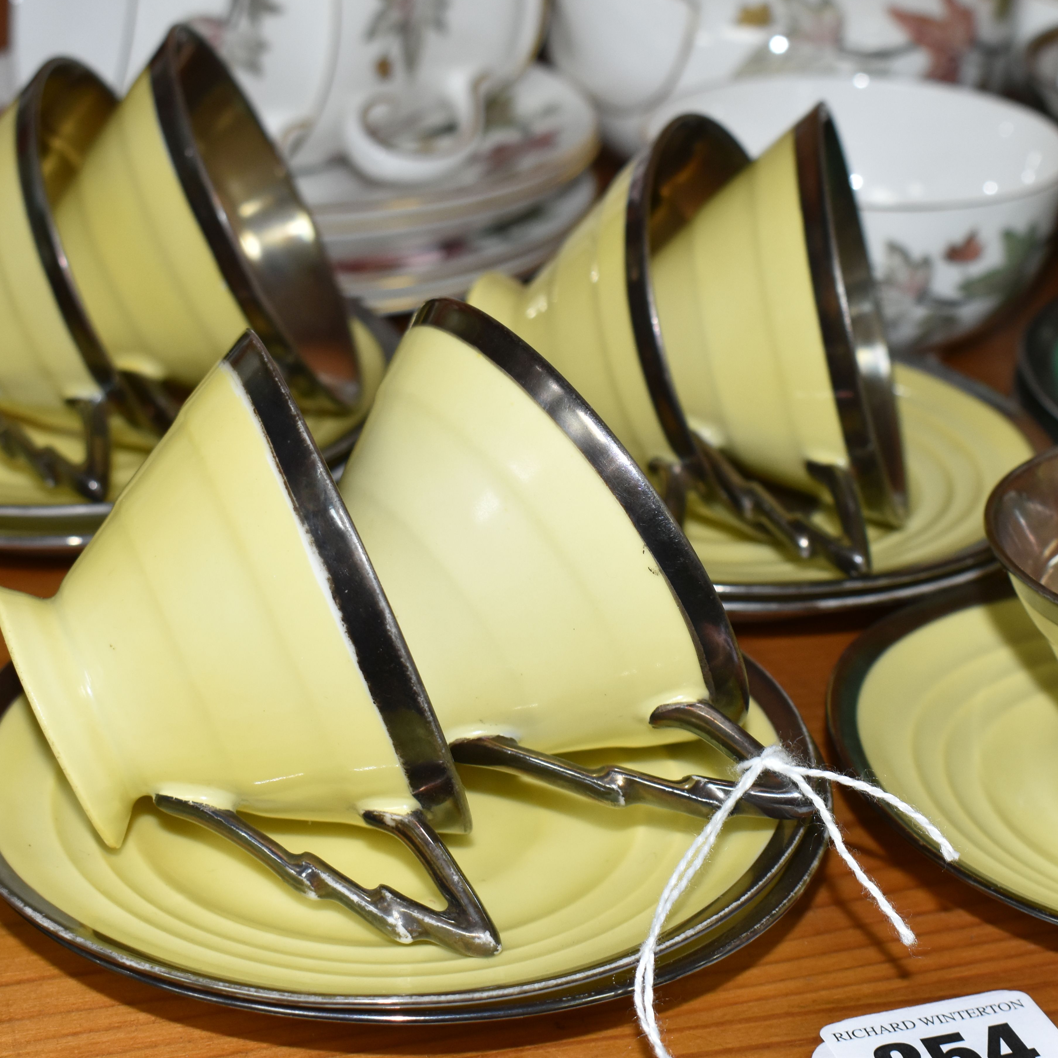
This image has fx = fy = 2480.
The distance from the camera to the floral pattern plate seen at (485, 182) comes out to 0.556 m.
